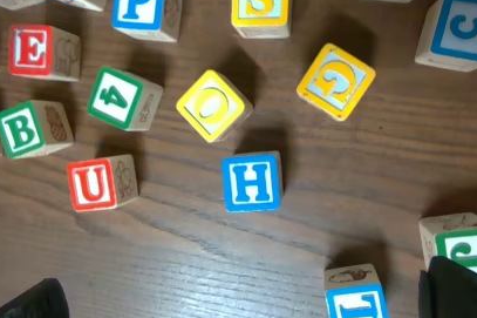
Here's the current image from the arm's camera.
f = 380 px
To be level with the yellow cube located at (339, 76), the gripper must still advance 124 mm.
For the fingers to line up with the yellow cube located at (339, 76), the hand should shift 54 mm to the right.
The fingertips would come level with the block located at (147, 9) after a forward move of 156 mm.
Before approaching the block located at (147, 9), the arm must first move 49 mm to the left and 60 mm up.
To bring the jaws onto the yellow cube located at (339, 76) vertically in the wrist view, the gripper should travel 30 mm up.
